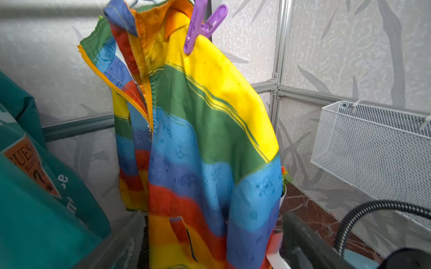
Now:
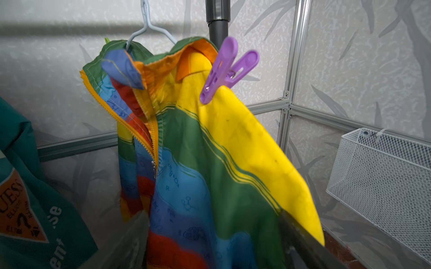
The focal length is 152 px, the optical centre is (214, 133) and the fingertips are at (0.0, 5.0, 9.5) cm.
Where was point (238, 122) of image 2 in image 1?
[212, 62]
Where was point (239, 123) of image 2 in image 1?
[213, 62]
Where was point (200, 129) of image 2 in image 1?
[185, 78]
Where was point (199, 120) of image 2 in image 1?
[184, 70]
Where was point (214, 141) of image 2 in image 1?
[196, 83]
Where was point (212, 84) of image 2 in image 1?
[192, 33]
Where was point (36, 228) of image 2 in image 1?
[49, 184]
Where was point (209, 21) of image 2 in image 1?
out of view
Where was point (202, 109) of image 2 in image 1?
[186, 60]
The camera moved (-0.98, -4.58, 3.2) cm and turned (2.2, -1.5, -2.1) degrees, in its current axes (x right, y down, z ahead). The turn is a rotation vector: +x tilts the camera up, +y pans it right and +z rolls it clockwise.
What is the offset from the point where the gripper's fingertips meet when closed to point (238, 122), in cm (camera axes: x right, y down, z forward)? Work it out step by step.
In image 1: (212, 62)
Lens distortion: small, but non-square pixels can throw off triangulation
Depth ~ 10.4 cm
Right of the camera = (x - centre x) * depth / focal length = (238 - 214) * 10.4 / 152 = 1.6 cm
Down from the camera = (y - centre y) * depth / focal length = (122 - 133) * 10.4 / 152 = -0.8 cm
Offset = (right, down, depth) - fingertips = (1.6, -0.8, 10.4) - (0.0, 5.0, 9.5) = (1.6, -5.8, 0.9) cm
Would the fingertips close on that exact spot? no
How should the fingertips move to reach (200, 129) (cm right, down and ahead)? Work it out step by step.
In image 1: (185, 78)
Lens distortion: small
Corrected for the turn = (185, 78) rotated by (-2.2, 1.5, 2.1) degrees = (191, 84)
Disparity in y = 84 - 129 = -45 px
Pixels from centre = 84 - 133 = -49 px
Depth = (focal length * move down - pixels from centre * move ahead) / disparity = (152 * (-4.58) - (-49) * 3.2) / (-45) = (-696.16 - (-156.8)) / (-45) = -539.36 / (-45) = 12.0 cm
Right of the camera = (x - centre x) * depth / focal length = (200 - 214) * 12.0 / 152 = -1.1 cm
Down from the camera = (y - centre y) * depth / focal length = (129 - 133) * 12.0 / 152 = -0.3 cm
Offset = (right, down, depth) - fingertips = (-1.1, -0.3, 12.0) - (0.0, 5.0, 9.5) = (-1.1, -5.3, 2.5) cm
Would the fingertips close on that exact spot? no
